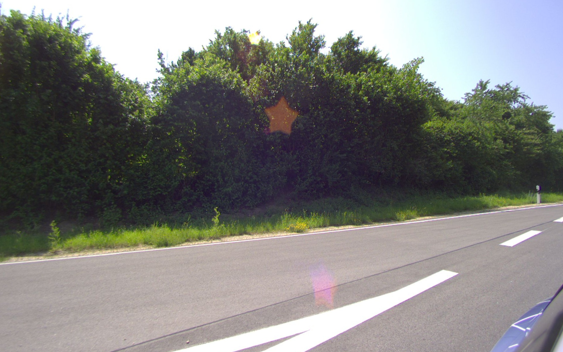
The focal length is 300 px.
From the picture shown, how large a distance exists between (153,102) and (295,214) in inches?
282

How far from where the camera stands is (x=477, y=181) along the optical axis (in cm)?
2262

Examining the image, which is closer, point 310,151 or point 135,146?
point 135,146

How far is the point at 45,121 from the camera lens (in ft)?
34.3

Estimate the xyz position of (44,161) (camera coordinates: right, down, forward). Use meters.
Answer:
(-7.98, -0.46, 10.11)

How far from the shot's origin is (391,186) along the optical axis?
61.6ft

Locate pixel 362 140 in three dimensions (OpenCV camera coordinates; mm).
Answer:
(4434, -1843, 16618)

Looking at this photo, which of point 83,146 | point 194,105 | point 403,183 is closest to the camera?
point 83,146

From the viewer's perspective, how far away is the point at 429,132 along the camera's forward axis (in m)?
20.8

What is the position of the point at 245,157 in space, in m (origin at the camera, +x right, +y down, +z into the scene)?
(-1.59, -0.78, 13.32)

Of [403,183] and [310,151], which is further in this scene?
[403,183]

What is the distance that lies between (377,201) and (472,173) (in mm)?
11259

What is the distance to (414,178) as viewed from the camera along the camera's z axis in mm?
20317

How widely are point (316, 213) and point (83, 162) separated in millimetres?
9048

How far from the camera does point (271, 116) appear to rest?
15384 millimetres

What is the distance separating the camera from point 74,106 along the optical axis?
1085 cm

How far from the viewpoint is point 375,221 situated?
11.3 meters

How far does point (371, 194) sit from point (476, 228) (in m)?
7.81

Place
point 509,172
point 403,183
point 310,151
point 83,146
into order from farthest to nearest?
point 509,172 > point 403,183 > point 310,151 > point 83,146

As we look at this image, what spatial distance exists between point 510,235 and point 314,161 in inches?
349

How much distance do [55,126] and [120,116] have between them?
2075 mm

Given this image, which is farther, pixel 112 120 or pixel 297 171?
pixel 297 171

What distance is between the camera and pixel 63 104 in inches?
423
